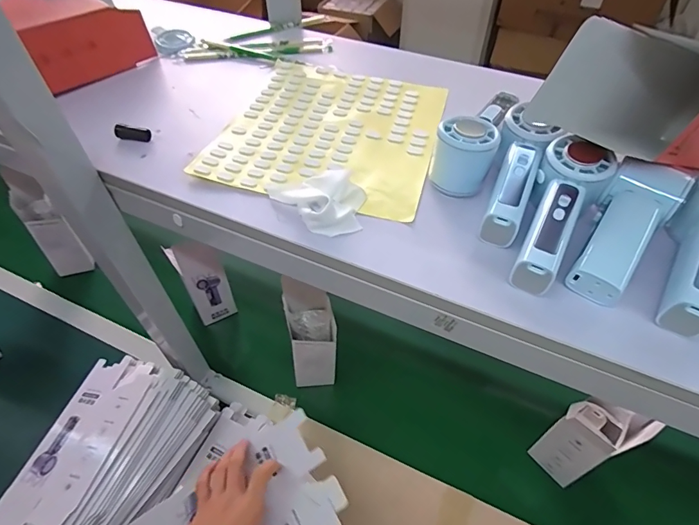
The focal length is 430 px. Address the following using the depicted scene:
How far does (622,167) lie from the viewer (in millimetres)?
375

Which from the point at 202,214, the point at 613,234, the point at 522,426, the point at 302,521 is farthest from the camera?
the point at 522,426

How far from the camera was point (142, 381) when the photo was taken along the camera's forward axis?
680 mm

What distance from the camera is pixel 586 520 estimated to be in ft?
2.337

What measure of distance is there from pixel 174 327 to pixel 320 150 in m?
0.458

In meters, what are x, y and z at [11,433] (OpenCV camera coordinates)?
(-0.597, 0.301, 0.748)

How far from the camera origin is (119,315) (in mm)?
981

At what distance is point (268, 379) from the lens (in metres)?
0.915

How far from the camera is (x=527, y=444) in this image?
71.7 cm

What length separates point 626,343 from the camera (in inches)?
13.45

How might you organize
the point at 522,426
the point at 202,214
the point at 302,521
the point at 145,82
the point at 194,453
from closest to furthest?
the point at 202,214, the point at 302,521, the point at 145,82, the point at 194,453, the point at 522,426

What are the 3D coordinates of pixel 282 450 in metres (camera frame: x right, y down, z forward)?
(-0.082, 0.229, 0.519)

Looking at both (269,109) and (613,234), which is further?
(269,109)

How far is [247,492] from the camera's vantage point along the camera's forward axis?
1.513 feet

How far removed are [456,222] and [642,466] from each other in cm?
61.1

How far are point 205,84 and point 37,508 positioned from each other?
0.609m

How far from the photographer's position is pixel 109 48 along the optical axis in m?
0.571

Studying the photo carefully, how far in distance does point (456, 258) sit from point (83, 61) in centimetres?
54.1

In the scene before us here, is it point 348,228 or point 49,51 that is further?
point 49,51

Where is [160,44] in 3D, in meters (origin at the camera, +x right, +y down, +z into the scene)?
(-0.274, -0.317, 0.625)

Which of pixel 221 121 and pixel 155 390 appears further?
pixel 155 390

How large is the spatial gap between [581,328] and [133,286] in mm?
608

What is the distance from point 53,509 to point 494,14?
271.1cm
